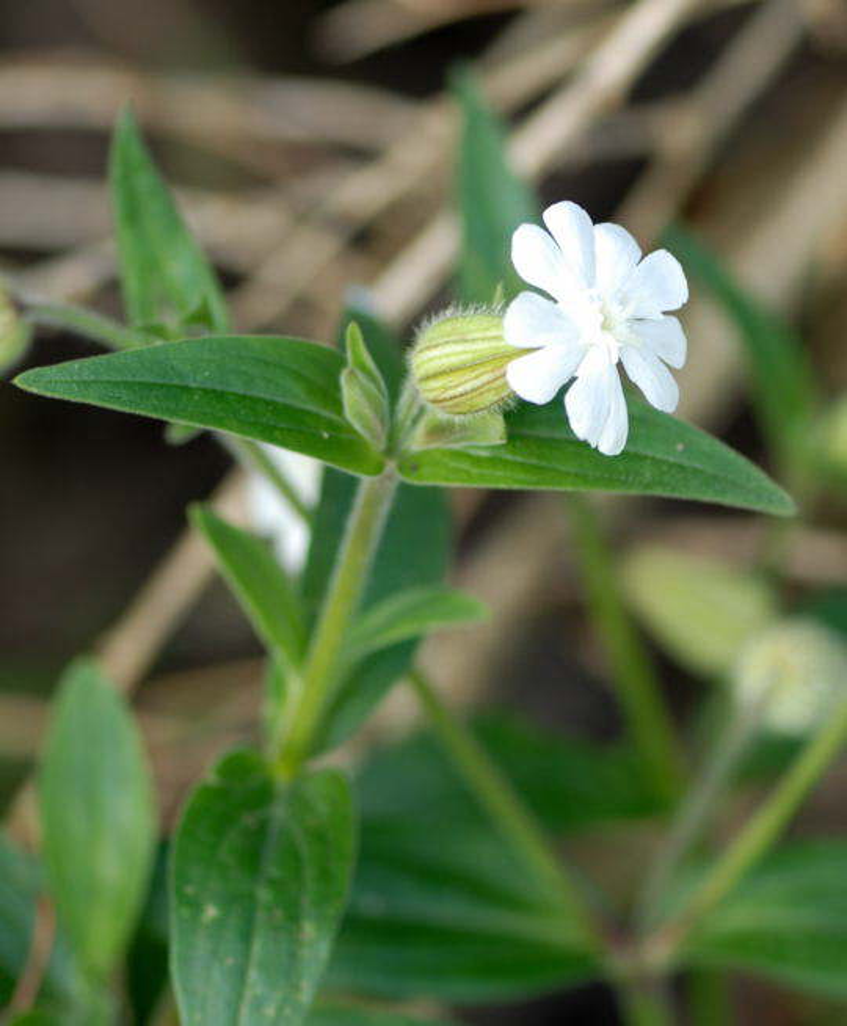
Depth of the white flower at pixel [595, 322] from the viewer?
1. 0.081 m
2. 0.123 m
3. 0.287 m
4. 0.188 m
4
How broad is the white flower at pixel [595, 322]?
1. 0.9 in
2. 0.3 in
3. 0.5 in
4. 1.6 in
1
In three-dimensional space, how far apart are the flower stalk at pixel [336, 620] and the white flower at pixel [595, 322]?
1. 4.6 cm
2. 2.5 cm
1
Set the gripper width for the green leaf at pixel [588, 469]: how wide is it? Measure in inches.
0.4 in
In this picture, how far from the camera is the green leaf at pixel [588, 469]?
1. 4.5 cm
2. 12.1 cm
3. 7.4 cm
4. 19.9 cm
4
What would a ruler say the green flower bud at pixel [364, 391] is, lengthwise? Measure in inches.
0.5 in
